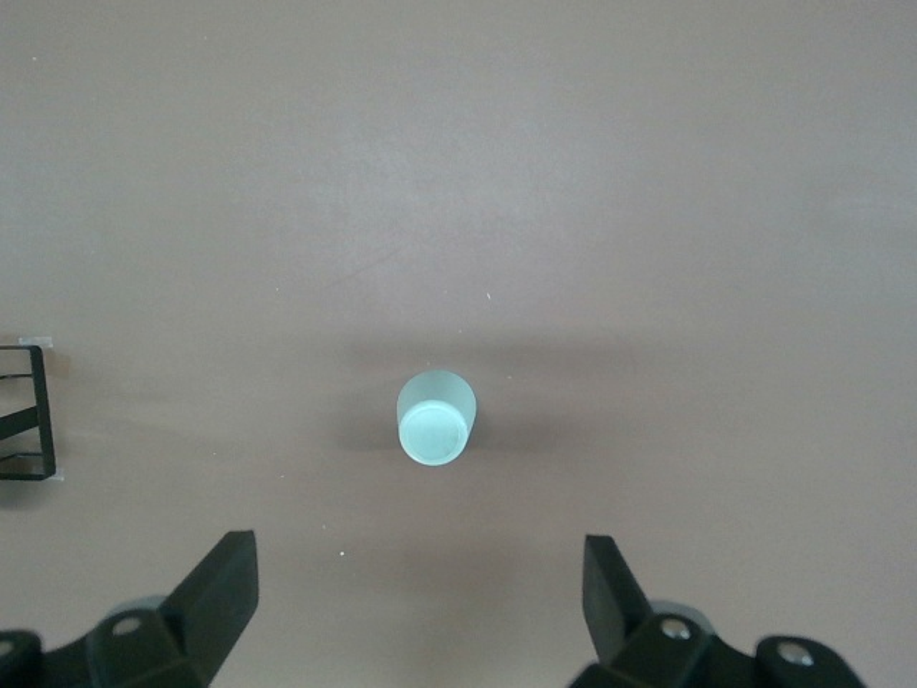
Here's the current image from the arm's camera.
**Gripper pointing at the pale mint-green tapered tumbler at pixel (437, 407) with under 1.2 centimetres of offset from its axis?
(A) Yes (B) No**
(B) No

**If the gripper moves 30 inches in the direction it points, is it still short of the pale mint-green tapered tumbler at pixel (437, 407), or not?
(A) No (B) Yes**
(A) No

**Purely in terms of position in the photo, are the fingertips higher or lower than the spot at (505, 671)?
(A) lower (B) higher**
(B) higher

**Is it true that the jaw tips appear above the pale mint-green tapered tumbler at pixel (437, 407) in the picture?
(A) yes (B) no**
(B) no

